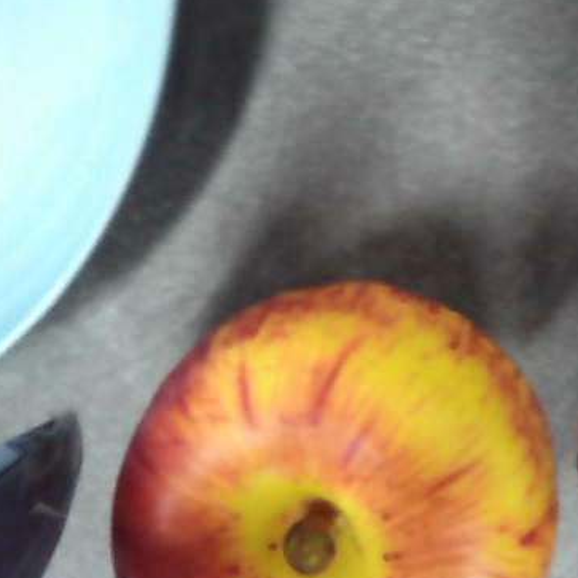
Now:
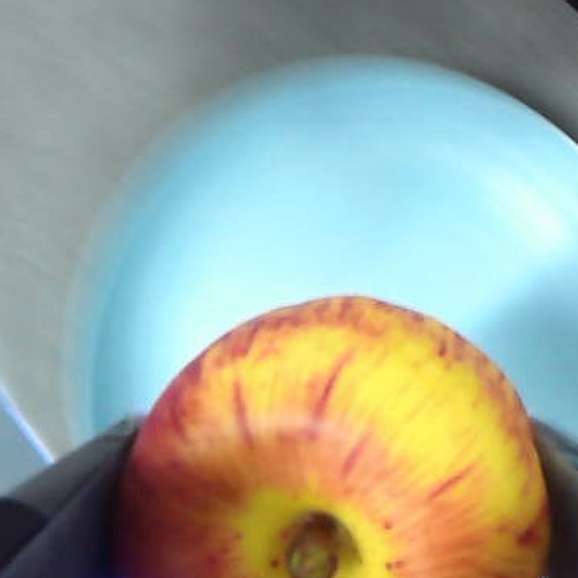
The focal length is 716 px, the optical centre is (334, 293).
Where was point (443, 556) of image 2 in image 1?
moved
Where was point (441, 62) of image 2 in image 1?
out of view
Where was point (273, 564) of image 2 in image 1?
moved
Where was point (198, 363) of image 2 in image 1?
moved
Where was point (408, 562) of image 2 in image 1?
moved
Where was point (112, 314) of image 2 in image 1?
out of view
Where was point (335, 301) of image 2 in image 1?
moved
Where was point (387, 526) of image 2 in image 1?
moved
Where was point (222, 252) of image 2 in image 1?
out of view
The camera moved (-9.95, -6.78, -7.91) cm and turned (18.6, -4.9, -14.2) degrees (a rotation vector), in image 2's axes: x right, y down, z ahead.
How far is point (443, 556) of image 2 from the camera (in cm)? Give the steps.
Match in image 1: it moved, so can't triangulate
Estimated depth ≈ 9.7 cm
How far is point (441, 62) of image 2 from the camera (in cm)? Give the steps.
Match in image 1: out of view, so can't triangulate
Estimated depth ≈ 26.5 cm
